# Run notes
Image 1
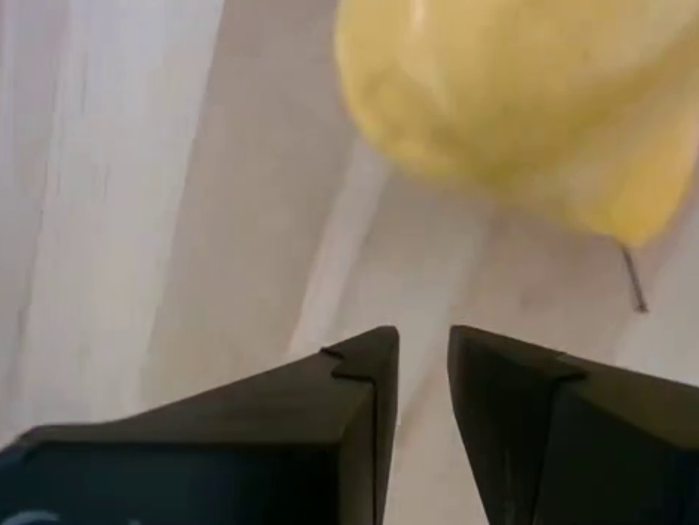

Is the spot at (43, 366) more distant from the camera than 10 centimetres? yes
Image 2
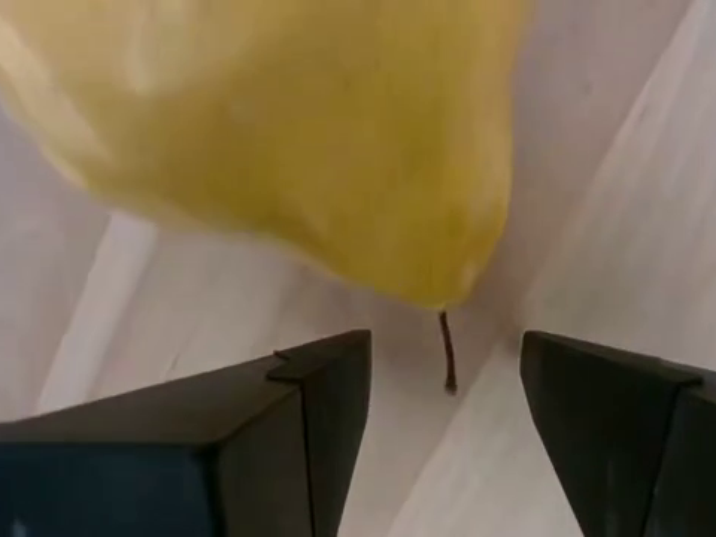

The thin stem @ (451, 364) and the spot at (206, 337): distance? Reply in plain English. The direct distance between the thin stem @ (451, 364) and the spot at (206, 337) works out to 6.1 centimetres.
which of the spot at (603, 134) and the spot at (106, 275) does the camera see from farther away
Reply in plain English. Of the spot at (603, 134) and the spot at (106, 275), the one farther from the camera is the spot at (106, 275).
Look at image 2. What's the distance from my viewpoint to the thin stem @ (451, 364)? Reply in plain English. The camera is separated from the thin stem @ (451, 364) by 11.6 centimetres.
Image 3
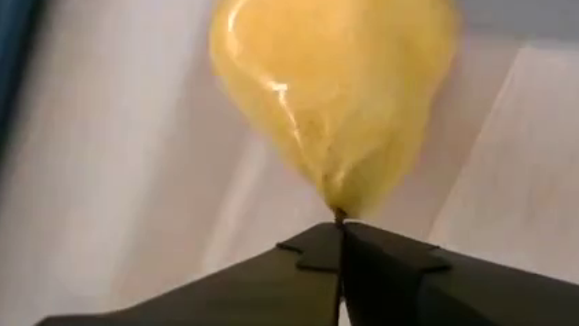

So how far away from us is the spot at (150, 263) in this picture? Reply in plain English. The estimated depth of the spot at (150, 263) from the camera is 24.3 centimetres.
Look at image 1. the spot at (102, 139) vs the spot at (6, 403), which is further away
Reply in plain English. Out of the spot at (102, 139) and the spot at (6, 403), the one further from the camera is the spot at (6, 403).
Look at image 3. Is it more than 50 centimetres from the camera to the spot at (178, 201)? no
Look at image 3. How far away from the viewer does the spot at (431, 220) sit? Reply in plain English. The depth of the spot at (431, 220) is 19.2 centimetres.
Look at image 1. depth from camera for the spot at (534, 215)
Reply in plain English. The distance from the camera to the spot at (534, 215) comes out to 13.3 centimetres.
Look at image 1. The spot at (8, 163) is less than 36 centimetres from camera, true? yes
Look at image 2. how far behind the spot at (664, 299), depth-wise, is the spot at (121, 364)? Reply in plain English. The additional distance from the camera to the spot at (121, 364), beyond the spot at (664, 299), is 2.4 centimetres.
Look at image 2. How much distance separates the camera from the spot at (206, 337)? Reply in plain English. The distance from the camera to the spot at (206, 337) is 12.3 centimetres.
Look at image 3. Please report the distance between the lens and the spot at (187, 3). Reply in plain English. The distance between the lens and the spot at (187, 3) is 24.2 centimetres.
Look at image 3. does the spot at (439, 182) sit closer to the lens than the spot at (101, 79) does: yes
